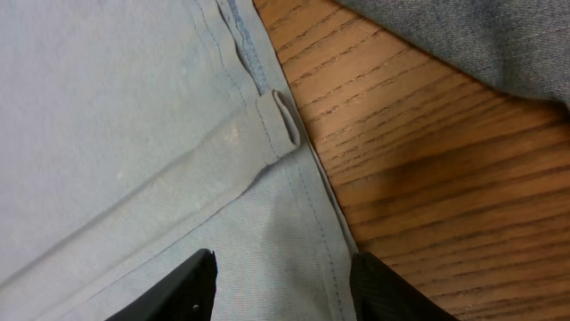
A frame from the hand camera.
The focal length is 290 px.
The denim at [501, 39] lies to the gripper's right.
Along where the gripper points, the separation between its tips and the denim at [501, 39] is 3.4 centimetres.
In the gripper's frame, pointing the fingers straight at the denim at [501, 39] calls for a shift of 7.5 centimetres right and 6.8 centimetres up.
